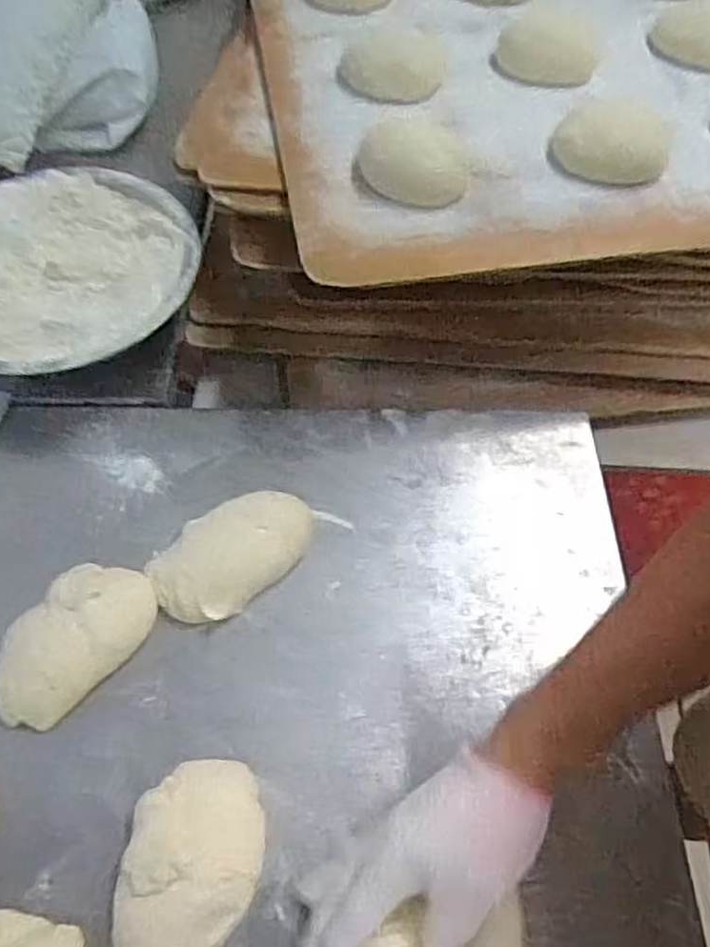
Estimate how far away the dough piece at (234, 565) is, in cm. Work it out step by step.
Endpoints: (163, 612), (302, 500)
True size ~ 14.6 cm
Size in the image = sqrt((302 - 163)**2 + (612 - 500)**2) = 179 px
Focal length ~ 720 px
Distance from the camera = focal length * true size / size in the image = 720 * 14.6 / 179 = 58.7 cm
